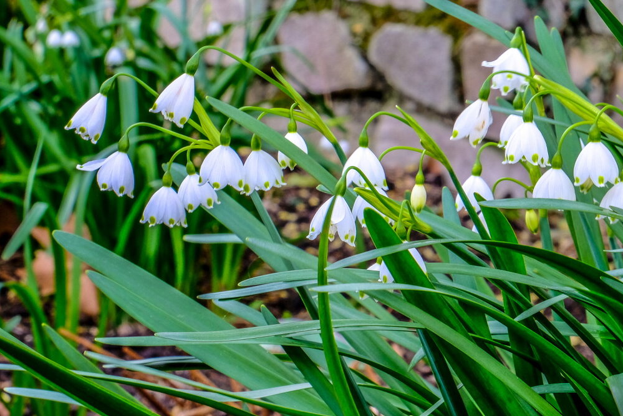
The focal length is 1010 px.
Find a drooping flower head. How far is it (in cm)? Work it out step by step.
Location: (595, 163)
Opposite edges: (594, 185), (596, 126)
Size in the image = sqrt((596 - 594)^2 + (185 - 126)^2) = 59 px
True size: about 2.4 cm
Depth = focal length * true size / size in the image = 1010 * 2.4 / 59 = 41.1 cm
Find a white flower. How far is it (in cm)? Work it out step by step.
Location: (113, 173)
Opposite edges: (79, 164), (134, 183)
Size in the image = sqrt((134 - 79)^2 + (183 - 164)^2) = 58 px
True size: about 2.6 cm
Depth = focal length * true size / size in the image = 1010 * 2.6 / 58 = 45.3 cm
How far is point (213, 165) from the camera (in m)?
0.421
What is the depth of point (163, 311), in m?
0.464
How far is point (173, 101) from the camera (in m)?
0.426
